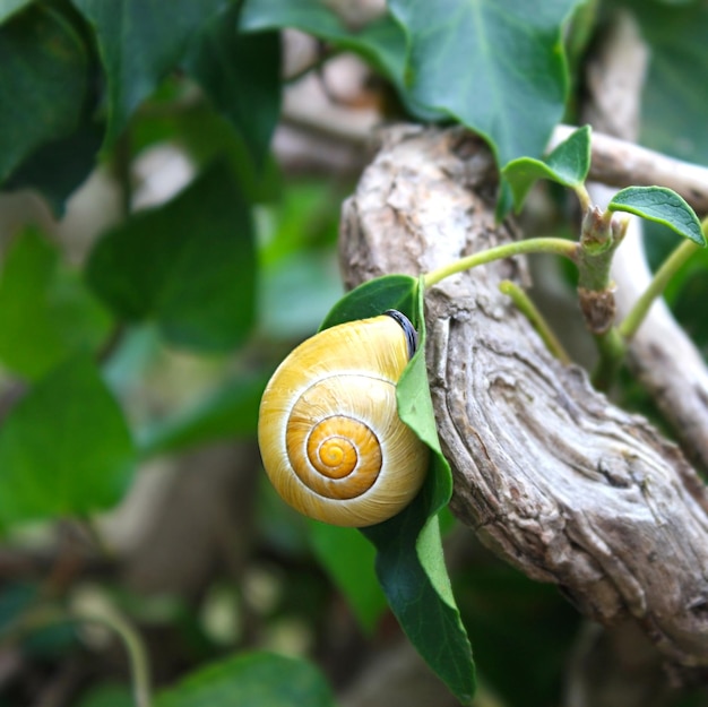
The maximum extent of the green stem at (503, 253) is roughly 0.7 inches.
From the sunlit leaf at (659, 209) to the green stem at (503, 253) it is 0.7 inches.
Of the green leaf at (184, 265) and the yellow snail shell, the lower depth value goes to the yellow snail shell.
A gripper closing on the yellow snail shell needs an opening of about 0.8 inches.
